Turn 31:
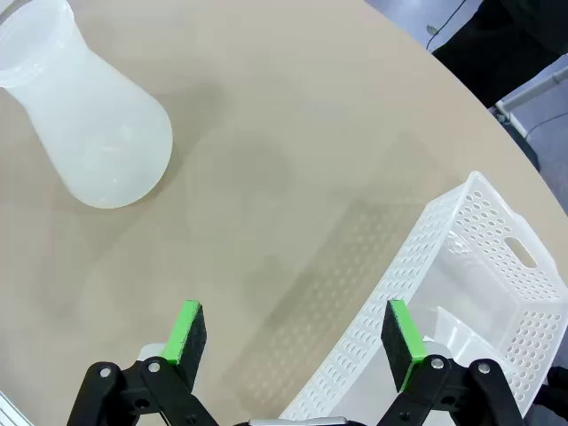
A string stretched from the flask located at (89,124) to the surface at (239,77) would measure 165 mm.
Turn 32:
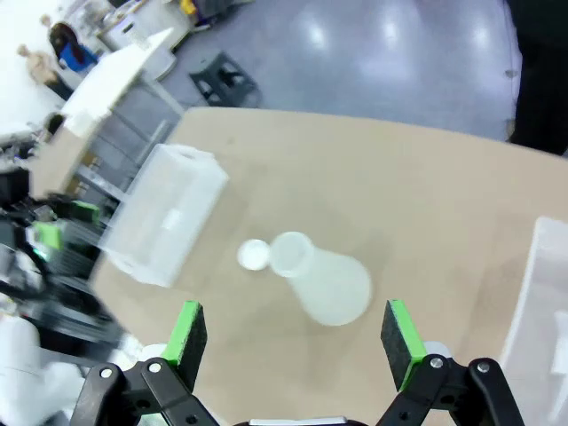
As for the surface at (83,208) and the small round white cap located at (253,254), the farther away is the small round white cap located at (253,254).
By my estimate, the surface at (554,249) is 324 mm from the camera.
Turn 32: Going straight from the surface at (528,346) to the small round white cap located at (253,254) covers 450 mm.
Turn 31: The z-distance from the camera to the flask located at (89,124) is 148 mm.
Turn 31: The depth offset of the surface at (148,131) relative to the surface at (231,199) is -58 mm.
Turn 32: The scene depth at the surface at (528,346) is 297 mm.
